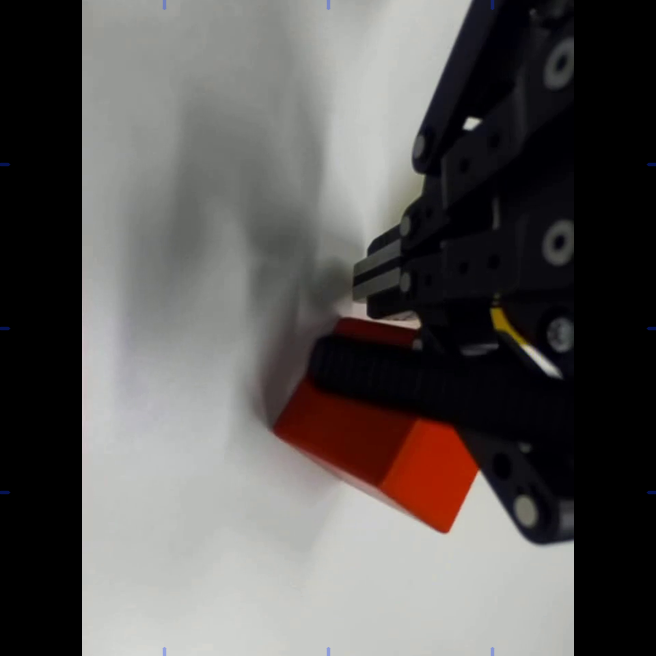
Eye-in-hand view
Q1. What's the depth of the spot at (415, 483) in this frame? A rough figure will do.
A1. 14 centimeters

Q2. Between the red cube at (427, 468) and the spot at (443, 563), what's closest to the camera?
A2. the red cube at (427, 468)

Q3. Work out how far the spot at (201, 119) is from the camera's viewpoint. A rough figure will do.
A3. 13 centimeters

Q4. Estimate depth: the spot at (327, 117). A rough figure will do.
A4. 16 centimeters

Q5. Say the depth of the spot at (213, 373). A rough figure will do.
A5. 14 centimeters

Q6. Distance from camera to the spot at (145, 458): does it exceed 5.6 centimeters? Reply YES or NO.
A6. YES

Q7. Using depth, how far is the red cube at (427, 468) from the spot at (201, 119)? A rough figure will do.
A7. 12 centimeters

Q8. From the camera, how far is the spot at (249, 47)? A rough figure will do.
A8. 14 centimeters

